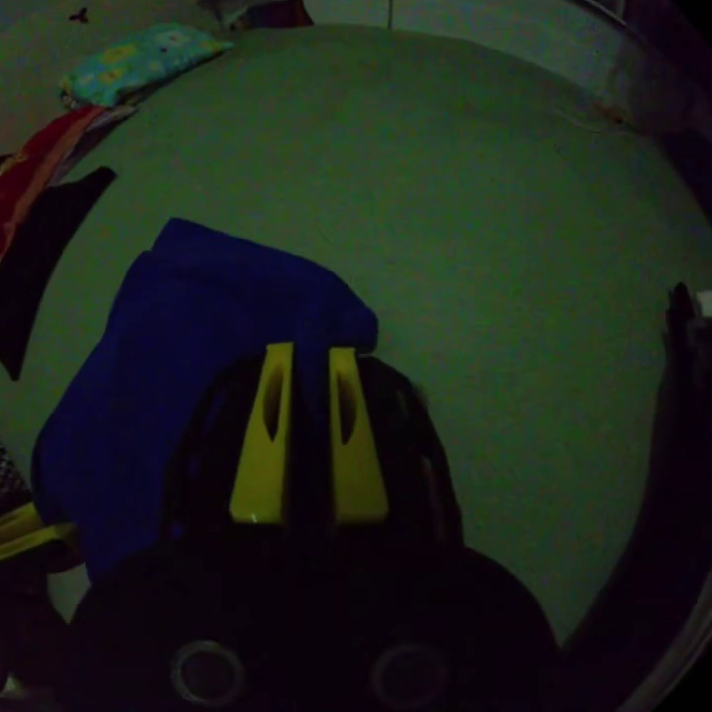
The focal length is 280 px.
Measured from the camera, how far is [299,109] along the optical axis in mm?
324

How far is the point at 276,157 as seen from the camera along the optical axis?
273 mm

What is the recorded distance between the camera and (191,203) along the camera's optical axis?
251 mm

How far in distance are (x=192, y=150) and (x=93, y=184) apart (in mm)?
193

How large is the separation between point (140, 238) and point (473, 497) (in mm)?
398

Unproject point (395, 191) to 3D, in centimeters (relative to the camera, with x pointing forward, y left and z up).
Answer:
(24.6, -4.2, 15.9)

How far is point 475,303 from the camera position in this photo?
204mm

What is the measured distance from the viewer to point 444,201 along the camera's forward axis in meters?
0.243

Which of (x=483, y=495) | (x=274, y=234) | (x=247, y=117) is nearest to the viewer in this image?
(x=483, y=495)

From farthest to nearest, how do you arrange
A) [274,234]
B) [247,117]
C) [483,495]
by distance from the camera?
1. [247,117]
2. [274,234]
3. [483,495]

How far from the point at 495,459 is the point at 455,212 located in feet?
0.697

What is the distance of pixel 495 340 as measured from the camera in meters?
0.194

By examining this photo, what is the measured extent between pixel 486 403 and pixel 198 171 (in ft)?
1.323

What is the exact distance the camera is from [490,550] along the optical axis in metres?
0.150

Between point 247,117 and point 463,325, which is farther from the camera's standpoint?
point 247,117

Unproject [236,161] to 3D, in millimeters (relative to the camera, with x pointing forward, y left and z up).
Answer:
(275, 140, 243)

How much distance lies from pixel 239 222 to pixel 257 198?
0.118ft

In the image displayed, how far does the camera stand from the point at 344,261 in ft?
0.711

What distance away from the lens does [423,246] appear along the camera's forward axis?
222 millimetres

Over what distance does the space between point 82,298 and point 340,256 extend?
0.299 m

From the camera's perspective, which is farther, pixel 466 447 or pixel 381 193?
pixel 381 193

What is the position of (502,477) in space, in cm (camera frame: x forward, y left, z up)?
(16.4, -10.0, -7.9)

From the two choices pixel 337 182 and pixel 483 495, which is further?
pixel 337 182
